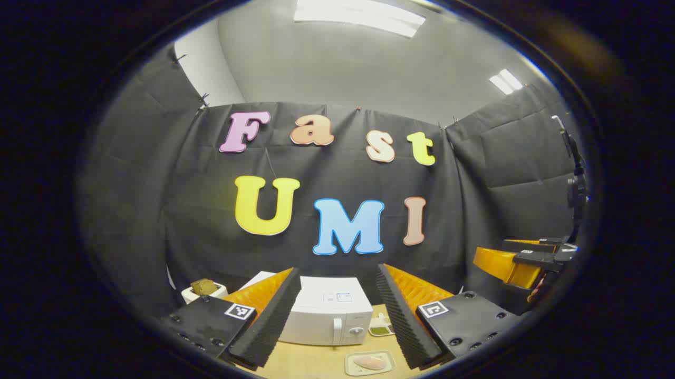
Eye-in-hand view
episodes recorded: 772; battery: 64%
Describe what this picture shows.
A fisheye view shows a two-fingered gripper facing a white appliance on a table, with colourful letters on a black curtain behind it.
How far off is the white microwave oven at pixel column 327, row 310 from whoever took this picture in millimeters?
385 mm.
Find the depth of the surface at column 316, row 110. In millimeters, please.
1037 mm.
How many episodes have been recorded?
772 episodes
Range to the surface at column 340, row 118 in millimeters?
1032 mm.
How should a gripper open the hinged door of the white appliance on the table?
Pull the door gently by its handle.
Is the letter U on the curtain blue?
No, the letter U is yellow.
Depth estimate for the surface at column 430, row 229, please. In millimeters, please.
942 mm.
